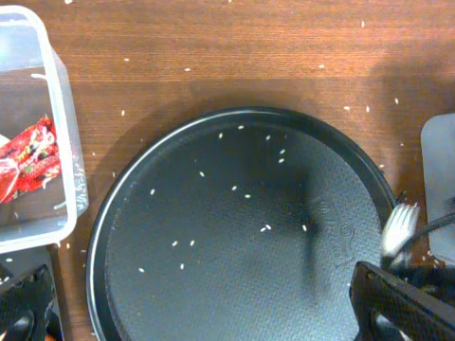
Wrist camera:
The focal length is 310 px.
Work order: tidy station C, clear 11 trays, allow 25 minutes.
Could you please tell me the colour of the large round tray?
Black

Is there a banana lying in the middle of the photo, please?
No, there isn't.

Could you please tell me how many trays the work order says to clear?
The work order says to clear 11 trays.

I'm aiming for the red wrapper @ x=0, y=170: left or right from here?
Left

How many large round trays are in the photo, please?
There is one large round tray.

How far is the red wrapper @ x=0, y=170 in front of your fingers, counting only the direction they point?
0.208 meters

